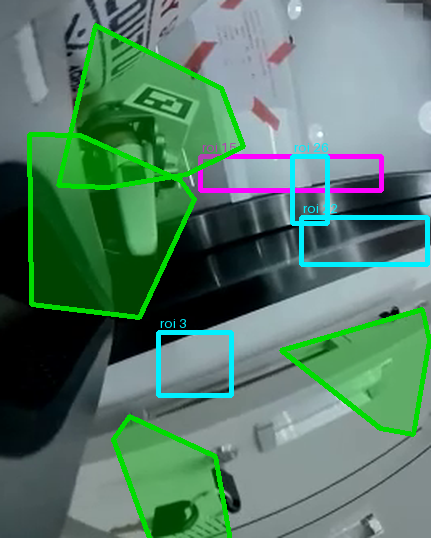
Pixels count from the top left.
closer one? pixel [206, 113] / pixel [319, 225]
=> Pixel [206, 113] is in front.
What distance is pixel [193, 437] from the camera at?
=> Its depth is about 4 inches.
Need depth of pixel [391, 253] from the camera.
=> Roughly 20 inches from the viewpoint.
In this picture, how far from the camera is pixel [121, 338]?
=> Estimated at 16 inches.
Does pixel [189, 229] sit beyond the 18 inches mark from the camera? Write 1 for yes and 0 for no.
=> 1
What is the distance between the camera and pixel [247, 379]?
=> Approximately 17 inches.
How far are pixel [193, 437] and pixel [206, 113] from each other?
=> It comes to 25 inches.
